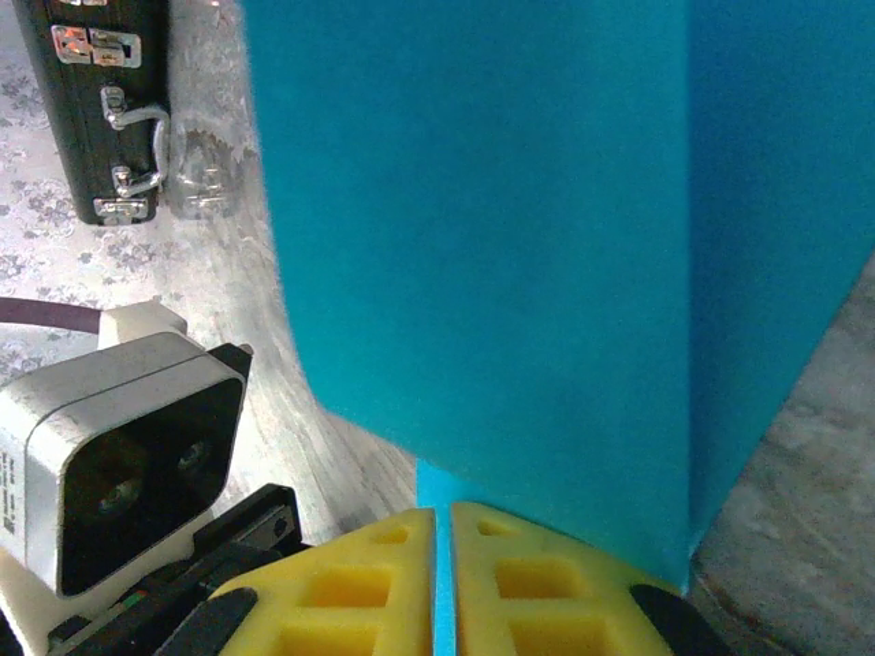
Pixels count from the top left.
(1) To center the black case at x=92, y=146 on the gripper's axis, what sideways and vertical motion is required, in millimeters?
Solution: The alignment correction needed for the black case at x=92, y=146 in the tool frame is 246 millimeters to the left and 29 millimeters up.
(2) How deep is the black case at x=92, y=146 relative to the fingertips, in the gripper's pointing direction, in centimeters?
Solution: Approximately 32.5 centimeters.
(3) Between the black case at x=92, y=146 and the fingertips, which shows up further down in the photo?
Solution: The fingertips are further down in the photo.
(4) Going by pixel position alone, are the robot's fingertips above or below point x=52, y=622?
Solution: In the 2D image, the robot's fingertips are above point x=52, y=622.
